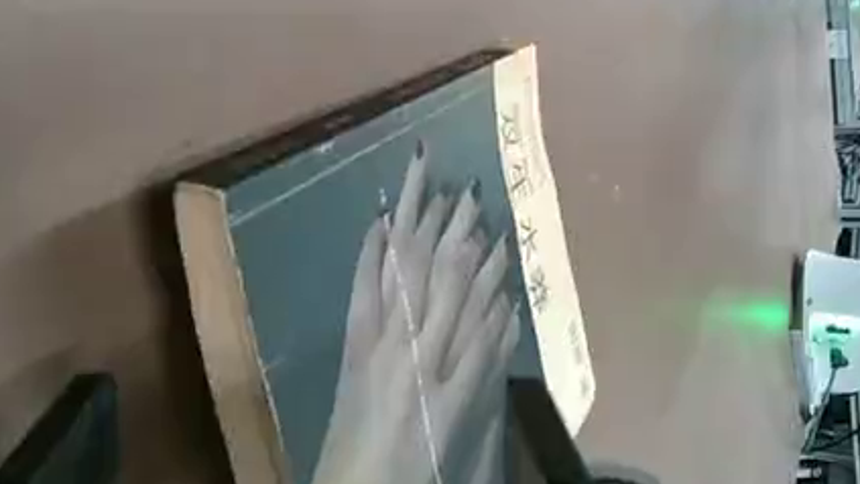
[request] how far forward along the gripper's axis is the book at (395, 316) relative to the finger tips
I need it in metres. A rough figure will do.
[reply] around 0.06 m
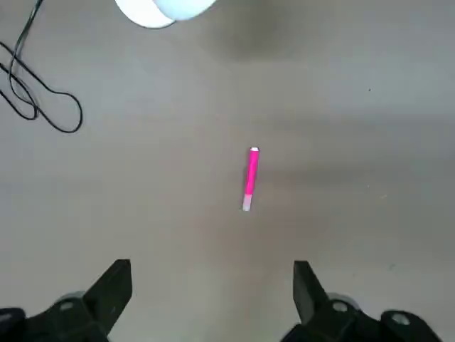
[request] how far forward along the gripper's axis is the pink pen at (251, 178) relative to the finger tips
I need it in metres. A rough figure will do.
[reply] around 0.41 m
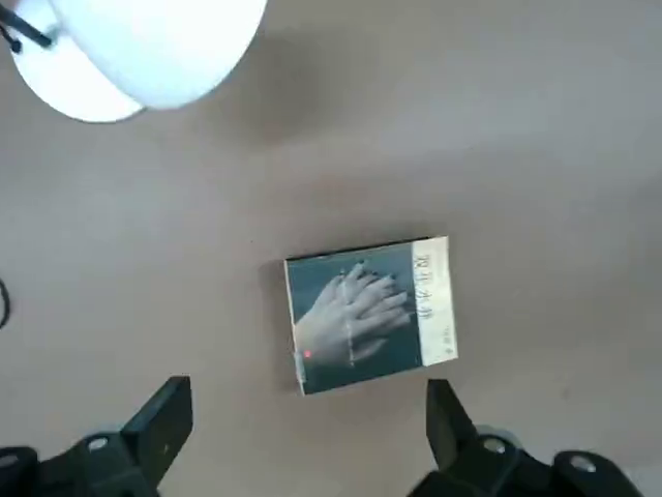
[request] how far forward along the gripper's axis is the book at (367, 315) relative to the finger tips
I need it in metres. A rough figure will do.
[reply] around 0.33 m
